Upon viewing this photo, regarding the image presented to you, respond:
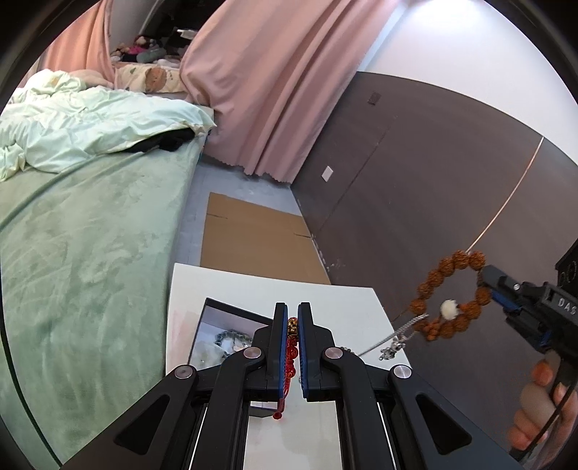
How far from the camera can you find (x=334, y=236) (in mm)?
1251

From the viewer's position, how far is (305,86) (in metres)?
1.206

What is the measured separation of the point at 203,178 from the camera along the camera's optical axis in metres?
1.394

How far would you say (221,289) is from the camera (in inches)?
12.98

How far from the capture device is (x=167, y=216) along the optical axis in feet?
1.281

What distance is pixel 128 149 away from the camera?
1.482 feet

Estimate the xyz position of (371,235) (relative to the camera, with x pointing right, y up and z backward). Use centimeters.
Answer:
(38.2, 7.2, -100.2)

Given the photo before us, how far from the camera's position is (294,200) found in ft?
5.724

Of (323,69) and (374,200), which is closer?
(374,200)

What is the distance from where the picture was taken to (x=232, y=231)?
3.744ft

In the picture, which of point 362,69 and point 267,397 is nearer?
point 267,397

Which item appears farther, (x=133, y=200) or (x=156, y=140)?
(x=156, y=140)

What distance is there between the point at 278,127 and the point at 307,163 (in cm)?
39.8

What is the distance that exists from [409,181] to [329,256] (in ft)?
2.024

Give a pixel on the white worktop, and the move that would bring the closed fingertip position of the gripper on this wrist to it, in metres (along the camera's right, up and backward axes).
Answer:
(343, 300), offset (0.108, -0.067, -0.311)

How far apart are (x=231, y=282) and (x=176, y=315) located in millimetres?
109

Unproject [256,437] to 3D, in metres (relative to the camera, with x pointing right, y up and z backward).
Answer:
(-0.040, -0.216, -0.190)

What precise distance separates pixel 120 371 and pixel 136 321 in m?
0.073
